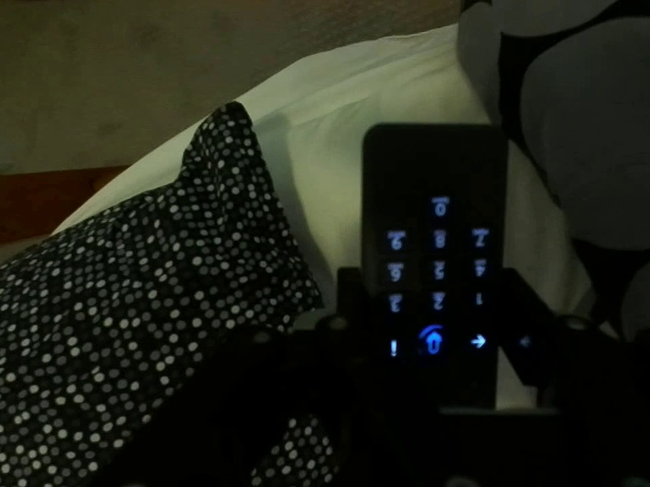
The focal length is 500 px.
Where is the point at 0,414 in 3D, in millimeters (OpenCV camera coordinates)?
(-166, 88, 257)

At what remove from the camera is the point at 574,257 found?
0.992 ft

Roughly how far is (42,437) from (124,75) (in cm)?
120.2

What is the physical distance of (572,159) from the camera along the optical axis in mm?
233

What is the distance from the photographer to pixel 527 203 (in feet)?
0.998

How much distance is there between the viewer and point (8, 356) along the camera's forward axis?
26.5 cm

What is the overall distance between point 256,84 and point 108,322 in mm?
979

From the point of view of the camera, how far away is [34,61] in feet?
4.482

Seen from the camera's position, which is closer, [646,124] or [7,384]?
[646,124]

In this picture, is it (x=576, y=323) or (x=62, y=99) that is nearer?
(x=576, y=323)

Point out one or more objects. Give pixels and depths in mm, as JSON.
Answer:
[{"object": "remote", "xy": [434, 260], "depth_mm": 147}]

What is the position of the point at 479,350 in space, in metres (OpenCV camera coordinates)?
(0.047, 0.032, 0.149)

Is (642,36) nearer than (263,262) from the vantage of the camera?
Yes

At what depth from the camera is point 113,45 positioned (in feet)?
4.158

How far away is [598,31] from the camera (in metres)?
0.225

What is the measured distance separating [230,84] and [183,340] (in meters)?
1.015

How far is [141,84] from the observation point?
1260 millimetres

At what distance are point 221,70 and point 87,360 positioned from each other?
1035 millimetres
